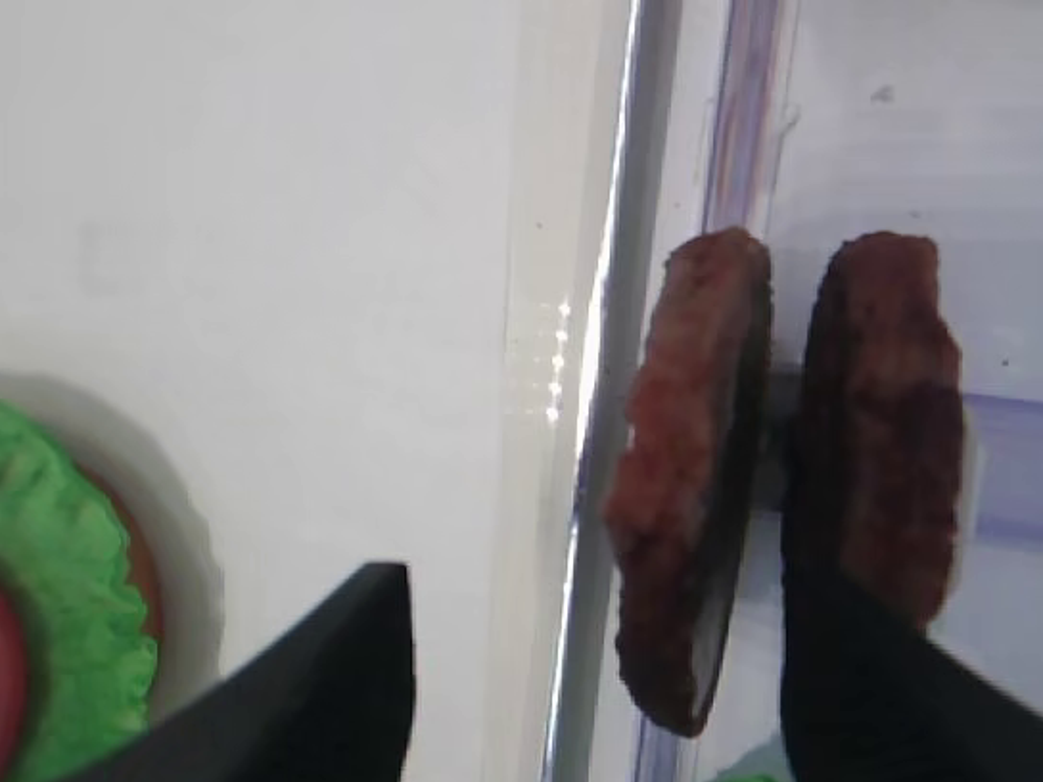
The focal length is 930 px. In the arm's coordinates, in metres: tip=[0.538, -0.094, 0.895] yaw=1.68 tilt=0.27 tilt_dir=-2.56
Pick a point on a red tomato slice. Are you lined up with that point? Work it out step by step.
Red tomato slice: at (4, 662)
Where the gripper would land: (608, 589)
Error right in the picture ≈ -0.151 m
Error up in the picture ≈ -0.045 m
Picture right, in the arm's axes = (cos(yaw), sin(yaw)) = (cos(1.68), sin(1.68)) = (-0.109, 0.994)
Picture up, in the arm's axes = (-sin(yaw), cos(yaw)) = (-0.994, -0.109)
Move = error right × picture right + error up × picture up = -0.151 × (-0.109, 0.994) + (-0.045) × (-0.994, -0.109) = (0.061, -0.145) m
New position = tip + move = (0.538, -0.094) + (0.061, -0.145) = (0.599, -0.239) m
Distance to move = √(0.061² + (-0.145)²) = 0.157 m
Lined up (within 0.02 m)? 0.157 ≥ 0.02, so no
